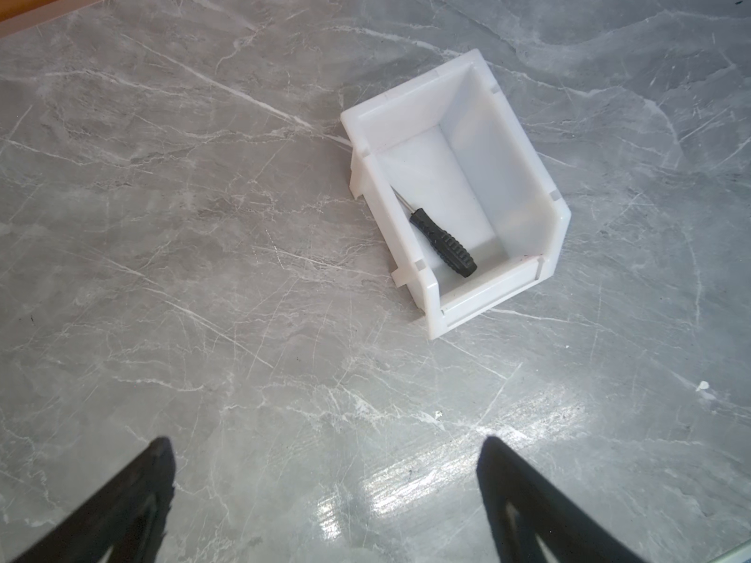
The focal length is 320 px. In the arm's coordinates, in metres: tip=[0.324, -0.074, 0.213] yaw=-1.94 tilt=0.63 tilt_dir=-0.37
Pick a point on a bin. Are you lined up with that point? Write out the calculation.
Bin: pixel (489, 292)
Where the gripper would land if lowered vertically: (333, 371)
Offset right in the picture ≈ 0.128 m
Offset up in the picture ≈ 0.063 m
Picture right, in the arm's axes = (cos(yaw), sin(yaw)) = (cos(-1.94), sin(-1.94)) = (-0.361, -0.933)
Picture up, in the arm's axes = (-sin(yaw), cos(yaw)) = (0.933, -0.361)
Move = offset right × picture right + offset up × picture up = 0.128 × (-0.361, -0.933) + 0.063 × (0.933, -0.361) = (0.013, -0.142) m
Goal = tip + move = (0.324, -0.074) + (0.013, -0.142) = (0.337, -0.216) m
Distance to move = √(0.013² + (-0.142)²) = 0.143 m
Lined up (within 0.02 m)? 0.143 ≥ 0.02, so no
